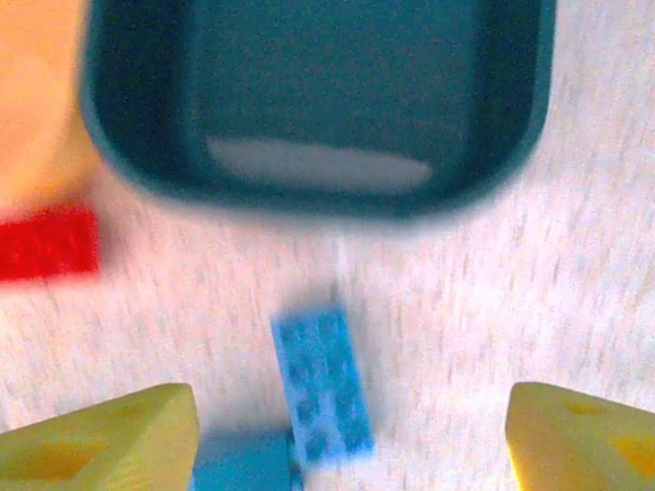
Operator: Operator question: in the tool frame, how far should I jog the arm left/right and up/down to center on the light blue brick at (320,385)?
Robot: 1.1 centimetres left and 8.3 centimetres down
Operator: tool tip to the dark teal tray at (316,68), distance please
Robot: About 18.3 centimetres
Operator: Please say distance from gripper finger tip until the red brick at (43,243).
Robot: About 18.5 centimetres
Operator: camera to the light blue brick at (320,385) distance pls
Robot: About 21.2 centimetres
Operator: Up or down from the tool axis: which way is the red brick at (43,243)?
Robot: Down
